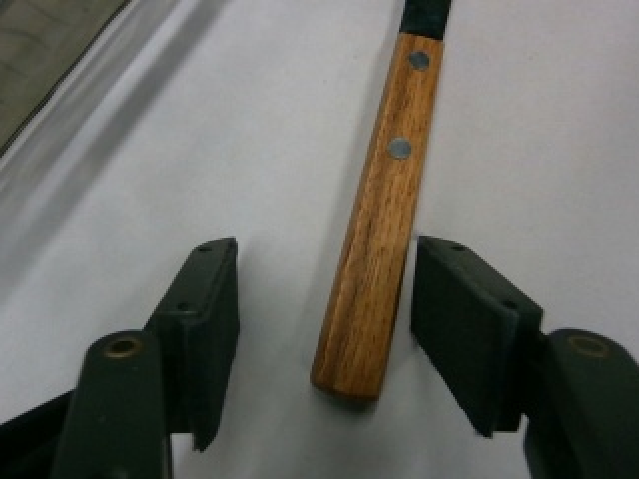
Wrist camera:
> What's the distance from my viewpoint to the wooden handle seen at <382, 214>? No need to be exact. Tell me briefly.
The wooden handle seen at <382, 214> is at a depth of 0.11m.
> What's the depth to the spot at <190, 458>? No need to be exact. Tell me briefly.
The distance between the lens and the spot at <190, 458> is 0.10m.
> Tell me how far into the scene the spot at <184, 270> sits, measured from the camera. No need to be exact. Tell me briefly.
The distance between the lens and the spot at <184, 270> is 0.08m.
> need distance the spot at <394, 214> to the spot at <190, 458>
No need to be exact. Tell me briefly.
A straight line from the spot at <394, 214> to the spot at <190, 458> would be 0.07m long.
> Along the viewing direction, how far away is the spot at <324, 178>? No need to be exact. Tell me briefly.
From where the picture was taken, the spot at <324, 178> is about 0.12m away.
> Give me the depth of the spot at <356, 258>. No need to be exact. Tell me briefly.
The z-distance from the camera to the spot at <356, 258> is 0.10m.
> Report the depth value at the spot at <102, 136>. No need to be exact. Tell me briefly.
The camera is separated from the spot at <102, 136> by 0.12m.
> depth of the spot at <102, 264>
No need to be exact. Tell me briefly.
Looking through the camera, the spot at <102, 264> is about 0.11m away.
